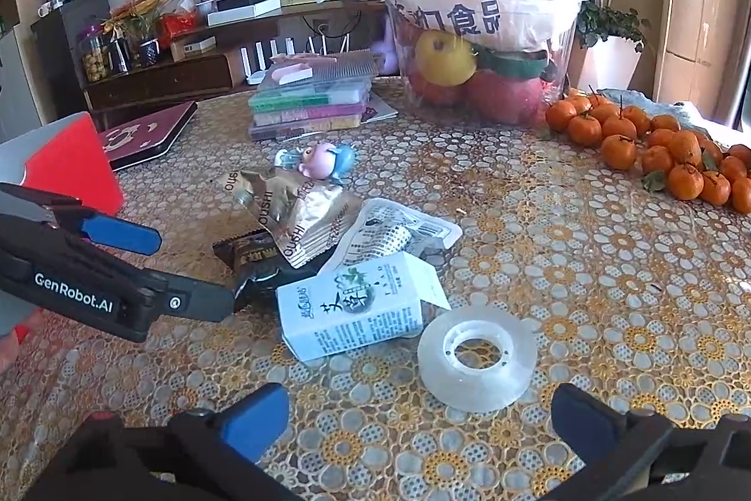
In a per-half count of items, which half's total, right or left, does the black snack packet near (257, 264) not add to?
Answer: right
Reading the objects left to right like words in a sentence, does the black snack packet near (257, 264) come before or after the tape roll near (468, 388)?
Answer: before
